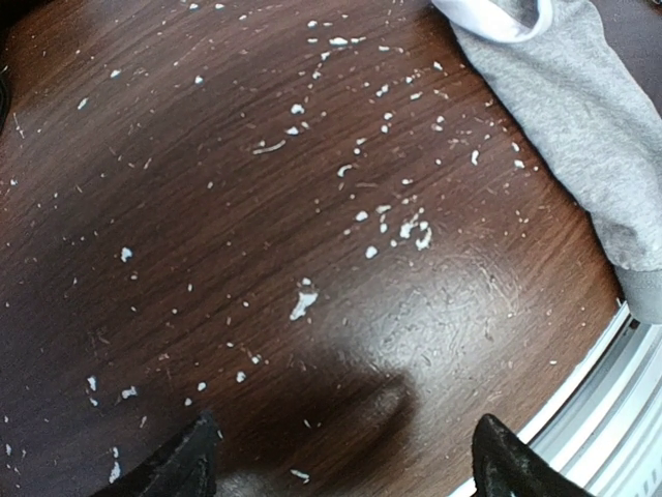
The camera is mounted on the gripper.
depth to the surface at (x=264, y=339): 4.5 inches
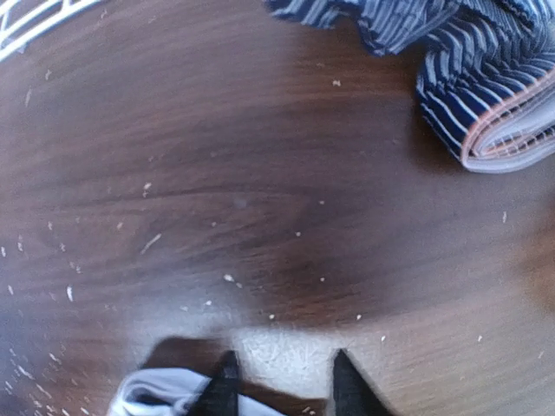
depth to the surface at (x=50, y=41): 5.1 inches
